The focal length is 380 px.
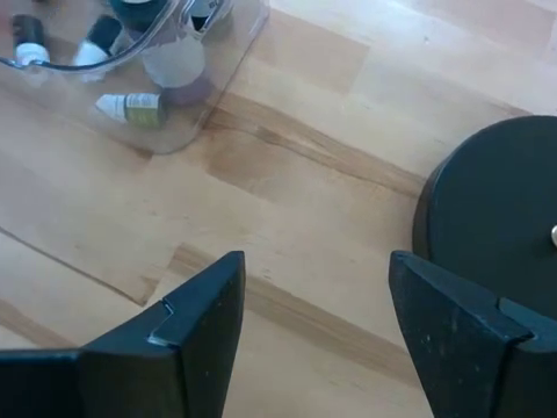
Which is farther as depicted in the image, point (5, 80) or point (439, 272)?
point (5, 80)

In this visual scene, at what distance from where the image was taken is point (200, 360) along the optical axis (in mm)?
70

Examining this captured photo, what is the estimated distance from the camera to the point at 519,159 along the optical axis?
21.2 centimetres

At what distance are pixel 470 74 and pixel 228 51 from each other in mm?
169

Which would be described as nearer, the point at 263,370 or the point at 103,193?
the point at 263,370

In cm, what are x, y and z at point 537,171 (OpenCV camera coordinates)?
(14.8, -2.2, 21.0)

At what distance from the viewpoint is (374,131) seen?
0.809 ft

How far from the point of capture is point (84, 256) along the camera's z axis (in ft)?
0.752

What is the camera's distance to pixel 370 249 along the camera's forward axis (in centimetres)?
22.6

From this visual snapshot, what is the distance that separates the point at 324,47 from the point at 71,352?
0.871 ft

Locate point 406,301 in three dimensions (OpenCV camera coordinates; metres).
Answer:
(0.032, 0.023, 0.093)

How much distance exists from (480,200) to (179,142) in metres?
0.185

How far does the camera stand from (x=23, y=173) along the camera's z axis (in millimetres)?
244

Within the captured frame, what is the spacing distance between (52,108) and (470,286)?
0.274 meters

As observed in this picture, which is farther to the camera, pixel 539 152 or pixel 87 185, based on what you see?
pixel 87 185

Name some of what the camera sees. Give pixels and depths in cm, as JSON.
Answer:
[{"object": "box", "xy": [178, 99], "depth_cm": 23.9}]

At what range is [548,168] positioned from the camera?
0.690 feet

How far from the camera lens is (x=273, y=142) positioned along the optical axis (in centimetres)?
24.6
